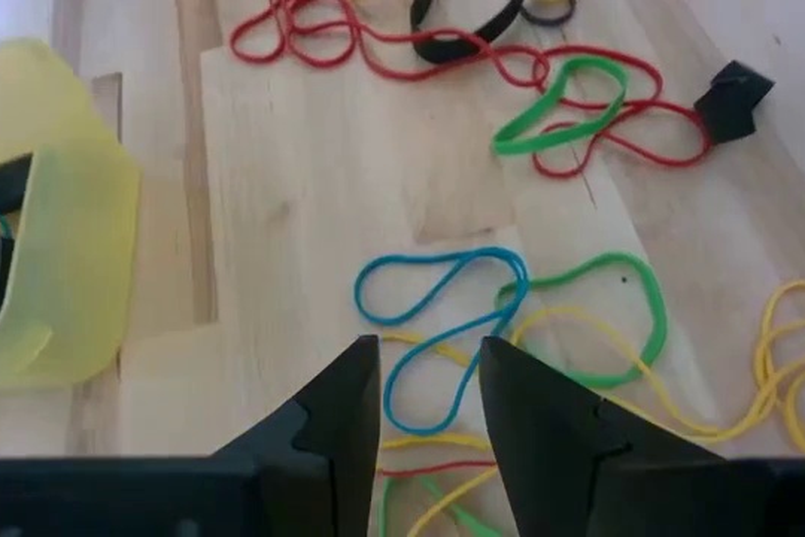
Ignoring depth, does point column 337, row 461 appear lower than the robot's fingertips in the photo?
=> Yes.
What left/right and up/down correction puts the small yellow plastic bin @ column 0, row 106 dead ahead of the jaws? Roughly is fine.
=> Left: 7 inches, up: 2 inches.
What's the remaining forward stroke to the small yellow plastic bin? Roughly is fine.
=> 5 inches.
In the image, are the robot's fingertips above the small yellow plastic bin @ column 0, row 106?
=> No.
